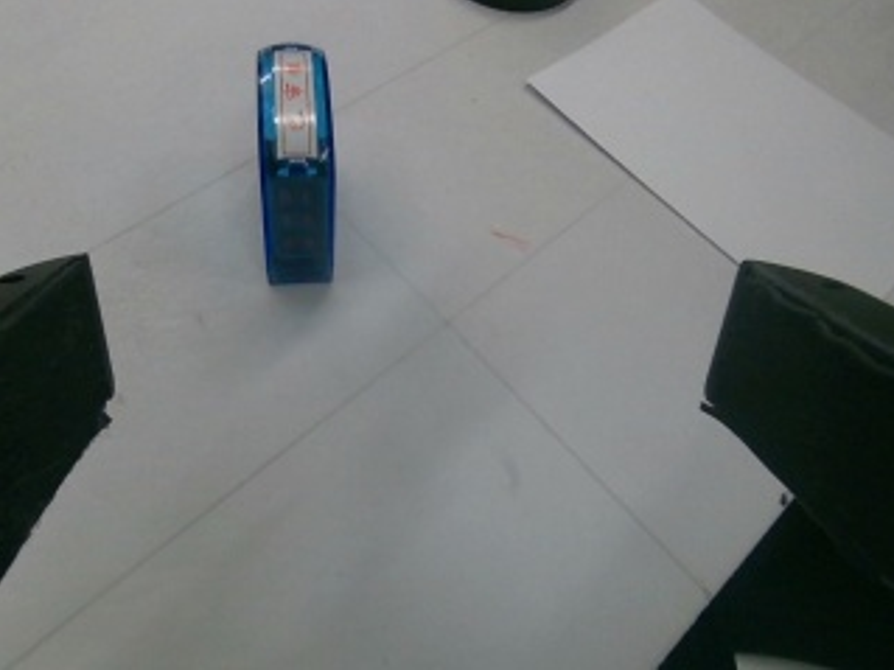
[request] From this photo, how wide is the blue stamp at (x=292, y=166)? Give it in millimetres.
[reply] around 19 mm
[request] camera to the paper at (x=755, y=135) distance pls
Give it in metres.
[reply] around 0.242 m
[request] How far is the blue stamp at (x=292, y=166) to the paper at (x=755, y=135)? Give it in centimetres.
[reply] around 19.9 cm
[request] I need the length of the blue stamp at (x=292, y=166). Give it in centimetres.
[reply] around 7.0 cm
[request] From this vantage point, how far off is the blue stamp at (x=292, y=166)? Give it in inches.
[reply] around 6.1 in
